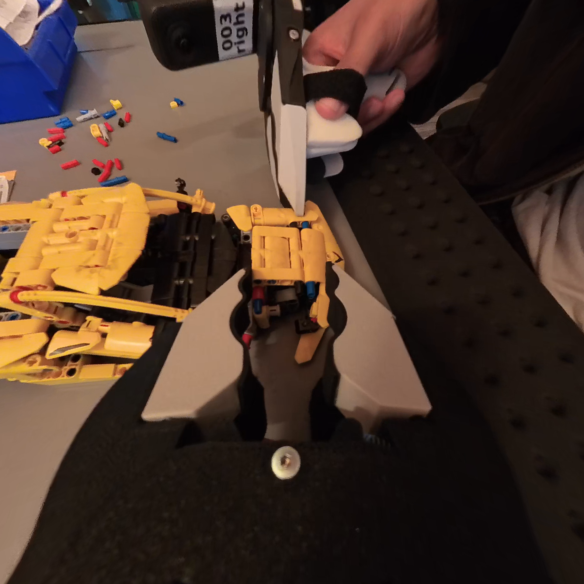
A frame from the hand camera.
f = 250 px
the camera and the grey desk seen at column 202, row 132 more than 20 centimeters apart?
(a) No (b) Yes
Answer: (b)
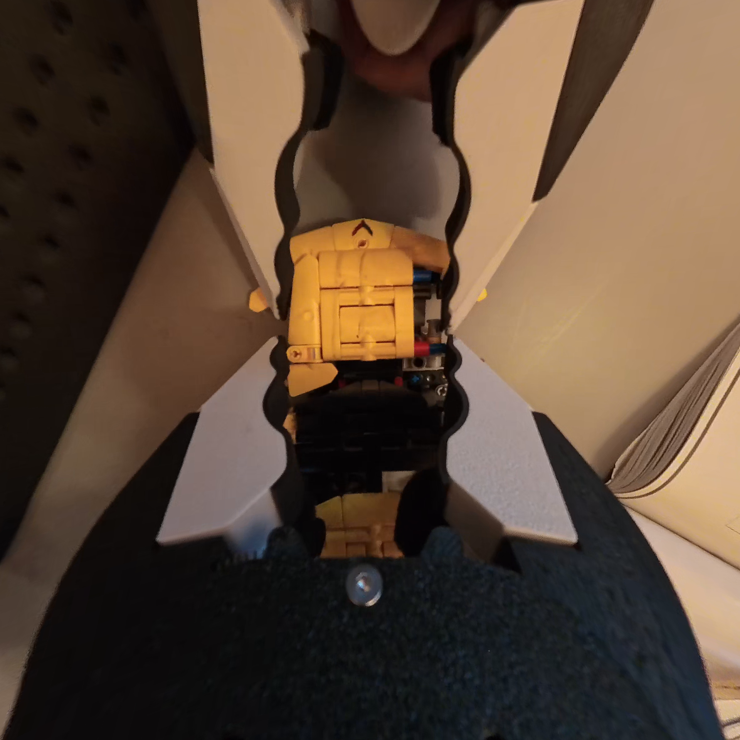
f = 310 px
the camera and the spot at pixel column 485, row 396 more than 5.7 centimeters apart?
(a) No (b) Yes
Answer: (b)
